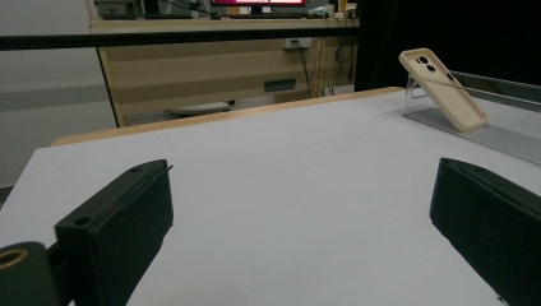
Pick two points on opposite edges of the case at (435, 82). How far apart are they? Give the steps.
Real span ~ 17.4 cm
Opposite edges: (408, 50), (475, 128)
Span in the image = sqrt((475 - 408)**2 + (128 - 50)**2) = 103 px
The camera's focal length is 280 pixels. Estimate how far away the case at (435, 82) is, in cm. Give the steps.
Depth = focal length * real span / span in the image = 280 * 17.4 / 103 = 47.3 cm
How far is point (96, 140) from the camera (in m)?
0.40
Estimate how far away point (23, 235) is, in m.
0.23
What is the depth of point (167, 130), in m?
0.44
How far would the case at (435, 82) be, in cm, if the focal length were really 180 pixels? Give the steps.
Depth = focal length * real span / span in the image = 180 * 17.4 / 103 = 30.4 cm
